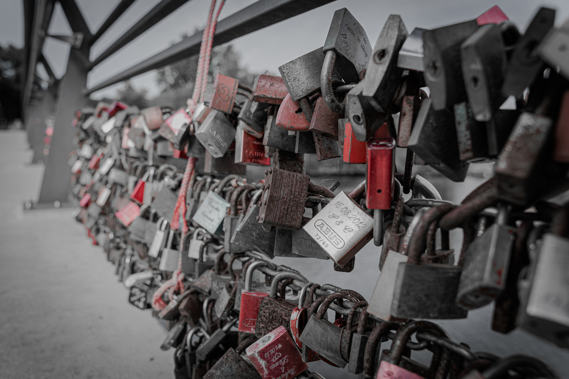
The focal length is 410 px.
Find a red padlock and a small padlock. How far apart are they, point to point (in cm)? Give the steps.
Red padlock: at (380, 173), depth ≈ 23.1 cm
Small padlock: at (487, 264), depth ≈ 17.4 cm
Difference across the image ≈ 5.2 cm
Depth difference = 23.1 − 17.4 = 5.7 cm
Straight-line distance = √(difference across the image² + depth difference²) = √(5.2² + 5.7²) = 7.7 cm
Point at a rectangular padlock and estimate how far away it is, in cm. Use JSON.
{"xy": [436, 138], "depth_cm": 20.6}
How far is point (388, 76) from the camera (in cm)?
22.0
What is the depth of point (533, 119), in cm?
16.8
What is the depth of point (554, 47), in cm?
15.4
